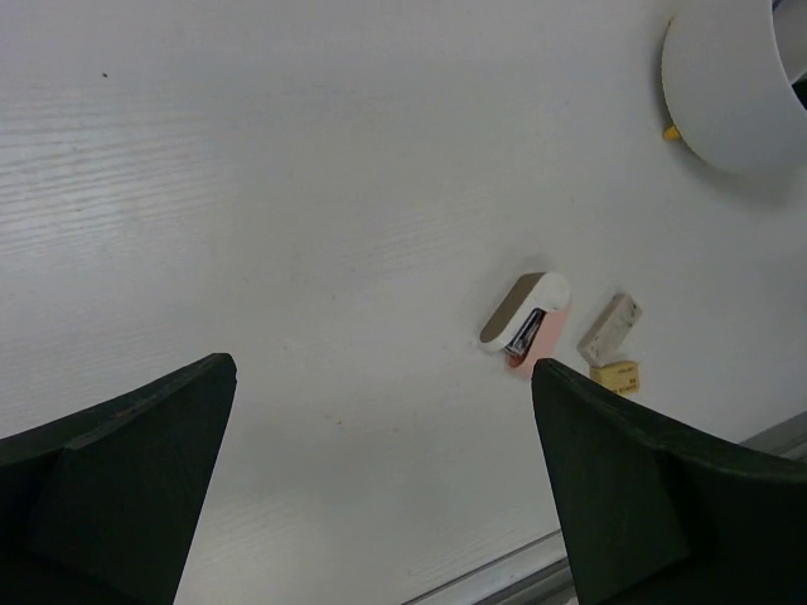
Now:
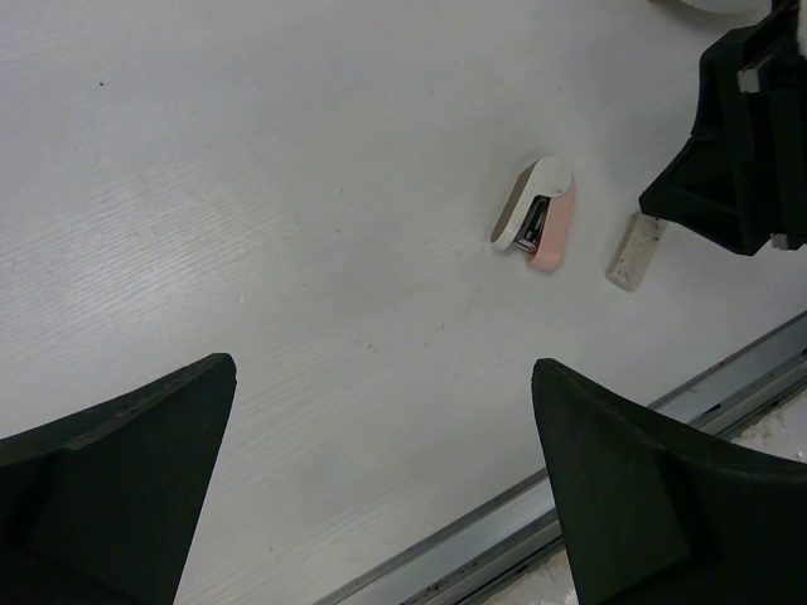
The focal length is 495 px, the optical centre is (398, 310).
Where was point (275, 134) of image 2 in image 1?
[289, 179]
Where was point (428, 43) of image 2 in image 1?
[462, 124]
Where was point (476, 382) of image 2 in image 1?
[434, 475]
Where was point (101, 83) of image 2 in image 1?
[104, 75]
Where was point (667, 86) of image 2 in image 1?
[663, 221]
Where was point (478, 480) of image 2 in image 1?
[416, 573]
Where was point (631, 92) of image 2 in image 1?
[632, 219]
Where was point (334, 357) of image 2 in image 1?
[300, 428]
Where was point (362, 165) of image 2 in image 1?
[372, 234]
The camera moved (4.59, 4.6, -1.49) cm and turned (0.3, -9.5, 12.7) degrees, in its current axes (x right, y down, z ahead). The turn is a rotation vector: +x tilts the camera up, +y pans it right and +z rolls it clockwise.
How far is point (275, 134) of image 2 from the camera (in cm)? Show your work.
In image 1: (289, 179)
Lens distortion: small
Without the rotation = (289, 179) rotated by (-0.3, 9.5, -12.7) degrees = (347, 203)
Shift in x = 347 - 275 = 72 px
Pixels from centre = 347 - 398 = -51 px
Depth = (focal length * move right - pixels from centre * move ahead) / shift = (495 * 4.59 - (-51) * (-1.49)) / 72 = (2272.05 - 75.99) / 72 = 2196.06 / 72 = 30.5 cm
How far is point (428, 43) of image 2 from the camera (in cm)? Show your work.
In image 1: (462, 124)
Lens distortion: small
Without the rotation = (462, 124) rotated by (-0.3, 9.5, -12.7) degrees = (503, 103)
Shift in x = 503 - 428 = 75 px
Pixels from centre = 503 - 398 = 105 px
Depth = (focal length * move right - pixels from centre * move ahead) / shift = (495 * 4.59 - 105 * (-1.49)) / 75 = (2272.05 - (-156.45)) / 75 = 2428.5 / 75 = 32.4 cm
